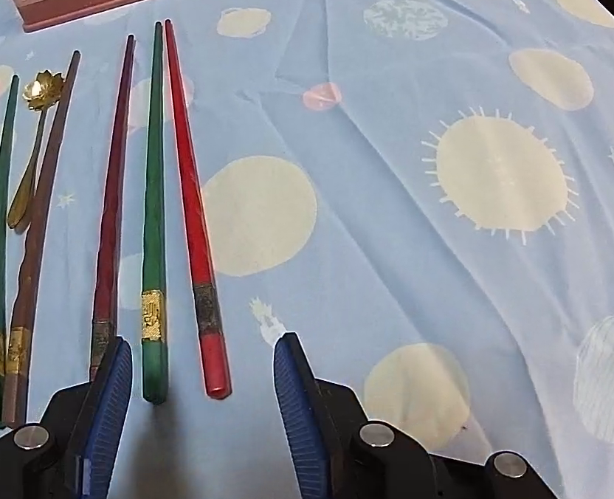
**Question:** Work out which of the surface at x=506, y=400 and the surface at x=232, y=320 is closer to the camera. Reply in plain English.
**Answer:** Looking at the surface at x=506, y=400 and the surface at x=232, y=320, what sits nearer the lens is the surface at x=506, y=400.

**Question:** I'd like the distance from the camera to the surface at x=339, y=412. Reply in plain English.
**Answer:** The camera is separated from the surface at x=339, y=412 by 93 mm.

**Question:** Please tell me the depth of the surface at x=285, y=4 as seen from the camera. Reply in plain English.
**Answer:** The range from the camera to the surface at x=285, y=4 is 259 mm.

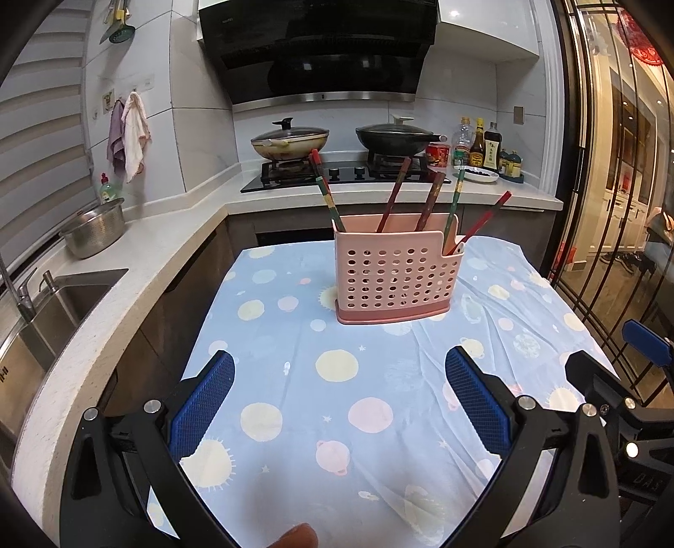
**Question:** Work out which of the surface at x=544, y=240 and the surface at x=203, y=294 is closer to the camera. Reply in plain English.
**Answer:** Looking at the surface at x=544, y=240 and the surface at x=203, y=294, what sits nearer the lens is the surface at x=203, y=294.

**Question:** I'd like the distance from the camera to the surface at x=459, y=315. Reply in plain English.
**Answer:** The camera is separated from the surface at x=459, y=315 by 378 mm.

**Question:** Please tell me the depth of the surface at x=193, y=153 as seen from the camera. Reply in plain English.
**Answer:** The range from the camera to the surface at x=193, y=153 is 741 mm.

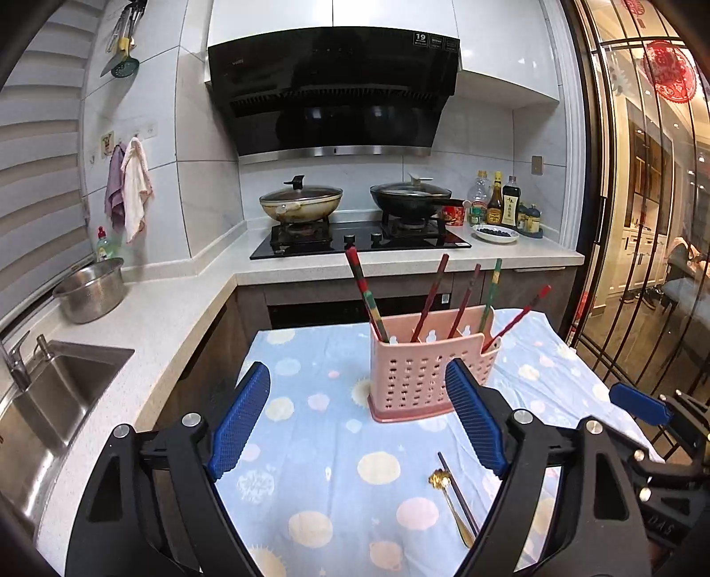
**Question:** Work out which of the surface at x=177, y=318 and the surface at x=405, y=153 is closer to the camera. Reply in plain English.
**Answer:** Looking at the surface at x=177, y=318 and the surface at x=405, y=153, what sits nearer the lens is the surface at x=177, y=318.

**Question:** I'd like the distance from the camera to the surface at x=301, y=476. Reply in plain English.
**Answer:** The camera is separated from the surface at x=301, y=476 by 277 mm.

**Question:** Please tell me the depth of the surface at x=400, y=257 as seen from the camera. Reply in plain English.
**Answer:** The range from the camera to the surface at x=400, y=257 is 809 mm.

